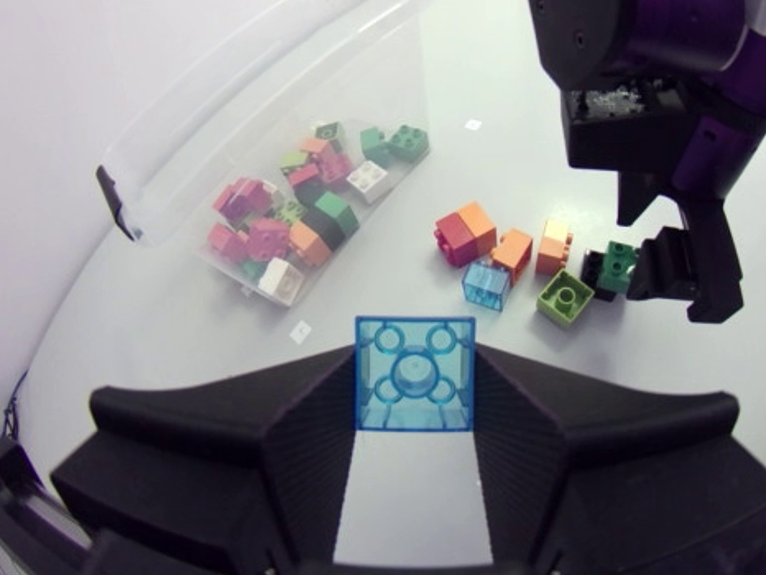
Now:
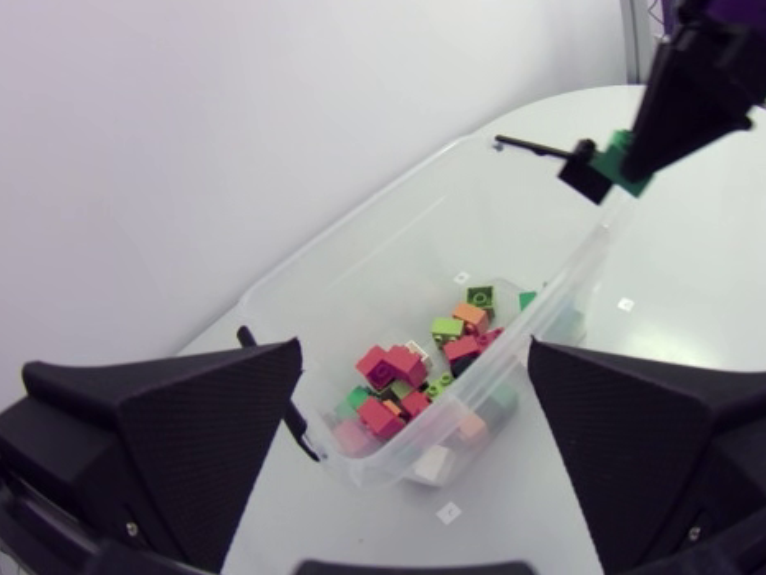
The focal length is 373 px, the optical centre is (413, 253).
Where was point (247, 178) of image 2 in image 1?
[132, 78]
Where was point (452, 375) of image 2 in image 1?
[297, 200]
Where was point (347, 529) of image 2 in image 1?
[216, 366]
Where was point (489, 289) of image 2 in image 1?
[334, 125]
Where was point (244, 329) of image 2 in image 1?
[101, 168]
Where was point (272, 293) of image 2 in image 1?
[129, 141]
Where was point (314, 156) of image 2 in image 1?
[192, 49]
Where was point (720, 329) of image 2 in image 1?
hidden
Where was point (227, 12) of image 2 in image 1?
out of view
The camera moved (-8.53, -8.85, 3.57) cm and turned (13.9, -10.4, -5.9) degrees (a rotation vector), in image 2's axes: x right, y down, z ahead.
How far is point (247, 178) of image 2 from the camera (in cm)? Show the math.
Match in image 1: (132, 78)
Lens distortion: too large to triangulate
Depth by eye ≈ 51.6 cm
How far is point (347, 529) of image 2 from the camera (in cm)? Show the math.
Match in image 1: (216, 366)
Lens distortion: too large to triangulate
Depth by eye ≈ 27.1 cm
